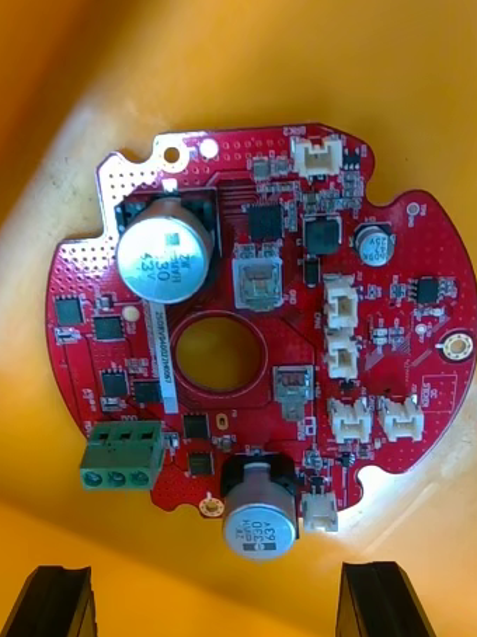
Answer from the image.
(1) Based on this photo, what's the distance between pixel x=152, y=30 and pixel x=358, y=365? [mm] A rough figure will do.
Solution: 77 millimeters.
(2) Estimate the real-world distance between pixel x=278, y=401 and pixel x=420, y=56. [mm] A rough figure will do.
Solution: 76 millimeters.
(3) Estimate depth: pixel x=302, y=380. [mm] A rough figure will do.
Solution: 116 millimeters.
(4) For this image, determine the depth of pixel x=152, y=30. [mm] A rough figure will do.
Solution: 100 millimeters.
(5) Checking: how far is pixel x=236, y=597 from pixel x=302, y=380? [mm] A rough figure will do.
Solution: 83 millimeters.
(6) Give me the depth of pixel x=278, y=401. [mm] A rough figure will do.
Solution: 122 millimeters.
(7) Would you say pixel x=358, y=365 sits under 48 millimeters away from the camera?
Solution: No.
